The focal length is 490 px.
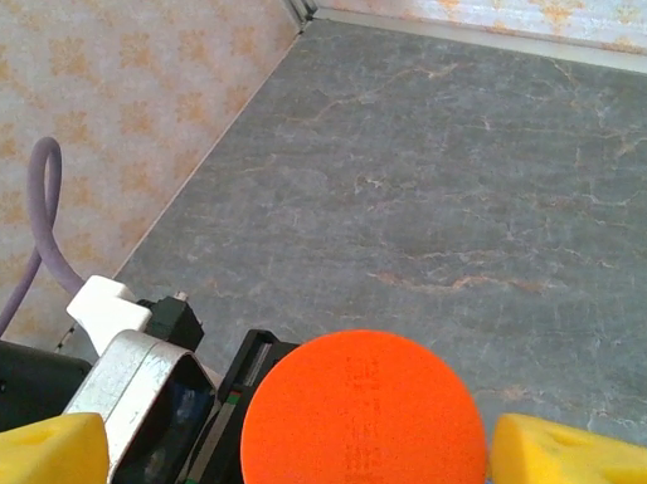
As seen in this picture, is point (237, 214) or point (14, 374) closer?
point (14, 374)

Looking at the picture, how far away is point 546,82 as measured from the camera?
1.820ft

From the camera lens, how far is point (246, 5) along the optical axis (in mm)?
787

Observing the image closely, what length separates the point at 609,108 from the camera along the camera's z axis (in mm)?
508

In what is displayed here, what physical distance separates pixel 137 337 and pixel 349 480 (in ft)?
0.255

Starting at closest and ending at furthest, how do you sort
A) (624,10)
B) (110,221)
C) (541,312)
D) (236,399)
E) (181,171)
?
(236,399) → (541,312) → (624,10) → (110,221) → (181,171)

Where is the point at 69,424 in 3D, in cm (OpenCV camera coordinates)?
(-4.3, 3.1, 8.0)

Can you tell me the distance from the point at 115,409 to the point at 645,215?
0.472 meters

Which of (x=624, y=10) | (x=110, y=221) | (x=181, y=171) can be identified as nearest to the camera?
(x=624, y=10)

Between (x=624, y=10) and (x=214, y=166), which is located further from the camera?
(x=214, y=166)

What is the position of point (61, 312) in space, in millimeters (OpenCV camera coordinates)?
(-423, 113, 766)

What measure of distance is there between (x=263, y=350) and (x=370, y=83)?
543mm

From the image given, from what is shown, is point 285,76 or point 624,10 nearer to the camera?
point 624,10

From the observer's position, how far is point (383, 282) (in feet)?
1.732

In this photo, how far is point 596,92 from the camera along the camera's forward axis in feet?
1.719

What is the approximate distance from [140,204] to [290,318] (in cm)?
38.3

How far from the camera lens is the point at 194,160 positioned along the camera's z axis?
0.821 m

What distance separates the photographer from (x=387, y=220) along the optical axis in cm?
56.1

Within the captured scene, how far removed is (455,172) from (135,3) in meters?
0.490

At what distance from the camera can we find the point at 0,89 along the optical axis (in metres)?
0.593

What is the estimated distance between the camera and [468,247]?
1.654ft

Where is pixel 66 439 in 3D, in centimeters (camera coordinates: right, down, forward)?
(-4.1, 3.2, 7.5)

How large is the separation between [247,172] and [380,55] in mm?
247
